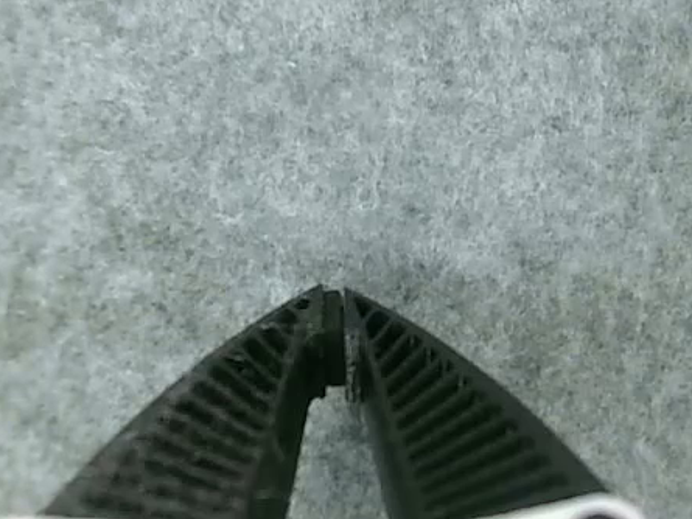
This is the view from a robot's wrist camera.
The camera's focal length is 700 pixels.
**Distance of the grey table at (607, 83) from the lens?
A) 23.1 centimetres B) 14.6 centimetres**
B

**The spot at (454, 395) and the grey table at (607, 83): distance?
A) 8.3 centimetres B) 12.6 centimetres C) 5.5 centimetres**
A

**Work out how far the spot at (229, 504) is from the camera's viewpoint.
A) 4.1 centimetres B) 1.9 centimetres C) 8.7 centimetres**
C

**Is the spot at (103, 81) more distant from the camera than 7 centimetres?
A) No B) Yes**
B

